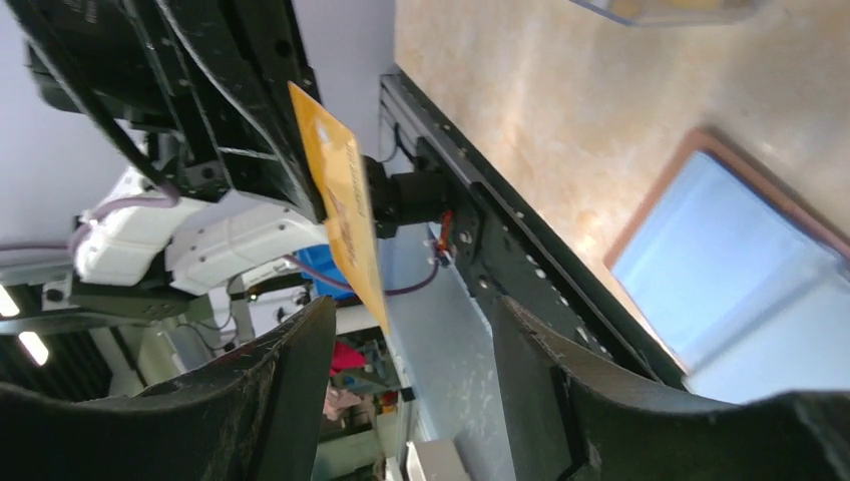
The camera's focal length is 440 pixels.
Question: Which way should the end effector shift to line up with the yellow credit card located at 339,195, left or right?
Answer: Left.

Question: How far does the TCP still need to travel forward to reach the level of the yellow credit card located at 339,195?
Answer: 1.3 in.

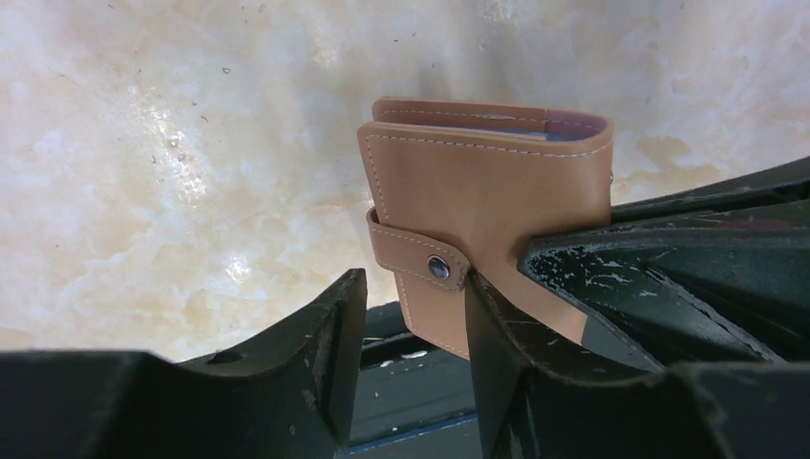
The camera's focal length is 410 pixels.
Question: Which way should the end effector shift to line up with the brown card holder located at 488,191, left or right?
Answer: Right.

